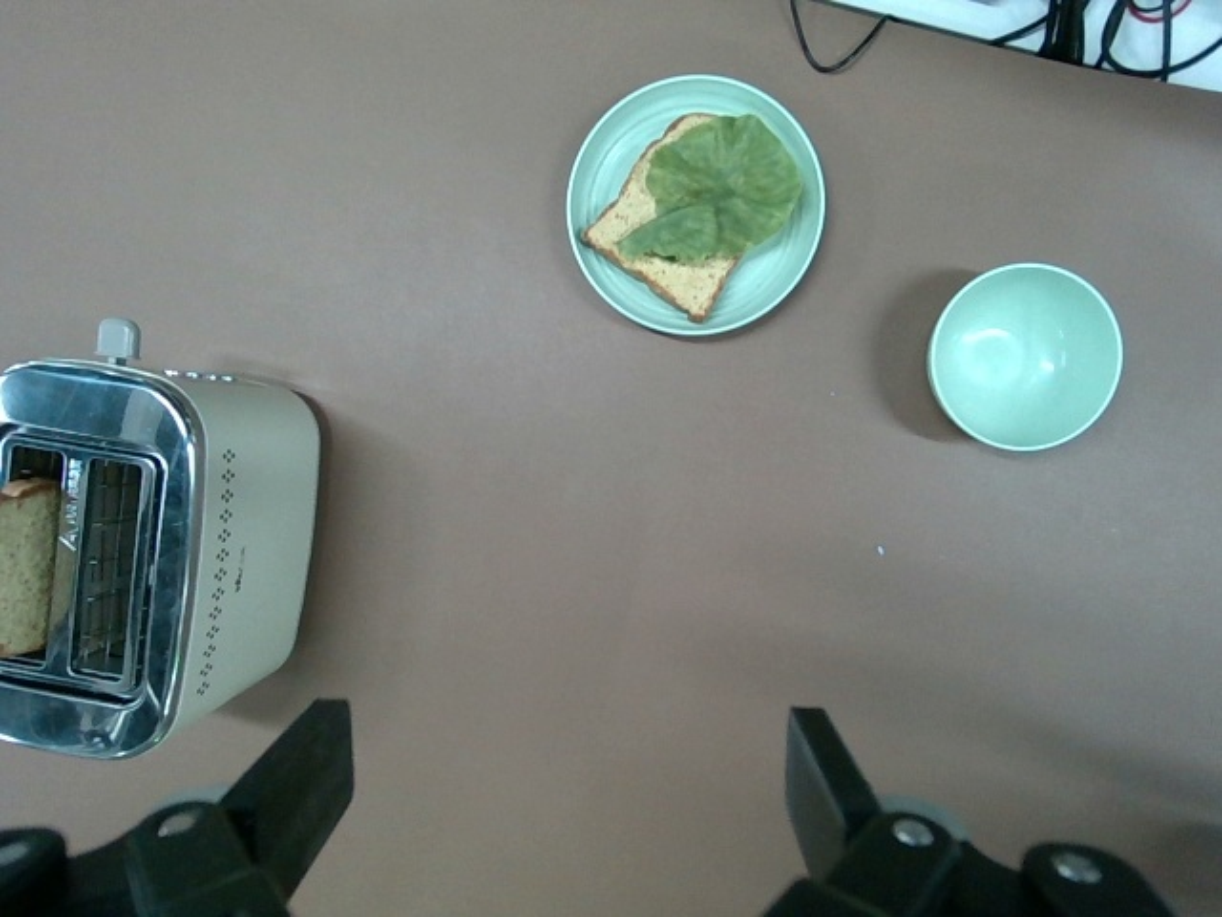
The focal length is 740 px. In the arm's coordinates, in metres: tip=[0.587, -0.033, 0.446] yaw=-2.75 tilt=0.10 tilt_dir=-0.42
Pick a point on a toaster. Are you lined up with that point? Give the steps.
Toaster: pixel (184, 469)
Where the gripper would land: (642, 532)
Gap right in the picture ≈ -0.277 m
Gap up in the picture ≈ 0.060 m
Picture right, in the arm's axes = (cos(yaw), sin(yaw)) = (cos(-2.75), sin(-2.75)) = (-0.924, -0.382)
Picture up, in the arm's axes = (-sin(yaw), cos(yaw)) = (0.382, -0.924)
Move = gap right * picture right + gap up * picture up = -0.277 * (-0.924, -0.382) + 0.060 * (0.382, -0.924) = (0.279, 0.050) m
Goal = tip + move = (0.587, -0.033) + (0.279, 0.050) = (0.866, 0.017) m
Length of the move = sqrt(0.279^2 + 0.050^2) = 0.283 m
Lined up (within 0.02 m)? 0.283 >= 0.02, so no
